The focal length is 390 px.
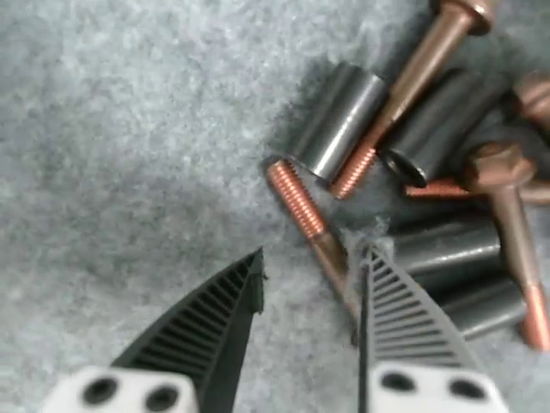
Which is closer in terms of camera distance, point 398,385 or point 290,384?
point 398,385

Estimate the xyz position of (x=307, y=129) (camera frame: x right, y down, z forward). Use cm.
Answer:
(1.0, -2.5, 12.3)

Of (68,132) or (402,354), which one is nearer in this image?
(402,354)

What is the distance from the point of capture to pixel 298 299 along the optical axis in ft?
0.451

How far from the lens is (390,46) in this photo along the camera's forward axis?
5.07 inches

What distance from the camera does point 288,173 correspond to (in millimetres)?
129

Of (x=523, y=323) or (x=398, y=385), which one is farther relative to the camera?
(x=523, y=323)

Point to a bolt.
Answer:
[299,199]

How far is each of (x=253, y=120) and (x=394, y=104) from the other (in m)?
0.046

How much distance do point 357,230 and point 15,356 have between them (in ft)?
0.433

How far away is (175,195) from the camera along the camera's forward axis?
13.5 cm

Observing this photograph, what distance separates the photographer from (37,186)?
0.136m

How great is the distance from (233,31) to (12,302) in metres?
0.123

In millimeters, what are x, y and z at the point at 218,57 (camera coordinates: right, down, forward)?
(-19, -50, 130)

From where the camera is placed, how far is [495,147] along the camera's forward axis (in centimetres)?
12.1

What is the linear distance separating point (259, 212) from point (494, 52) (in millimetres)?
95

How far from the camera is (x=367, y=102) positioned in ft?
0.391

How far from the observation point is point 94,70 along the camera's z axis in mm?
132
